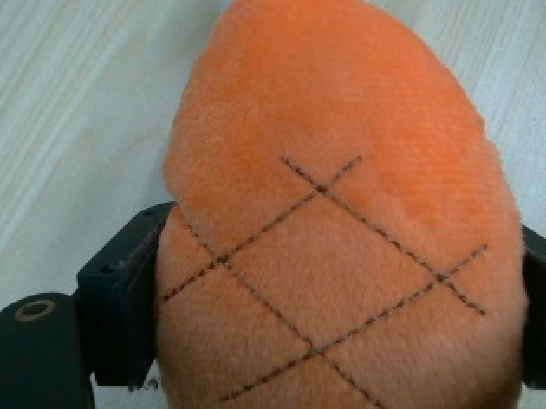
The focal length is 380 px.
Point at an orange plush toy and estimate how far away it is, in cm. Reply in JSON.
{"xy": [342, 298], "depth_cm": 5.9}
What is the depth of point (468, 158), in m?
0.07
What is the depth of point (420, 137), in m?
0.06
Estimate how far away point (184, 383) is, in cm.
6.5
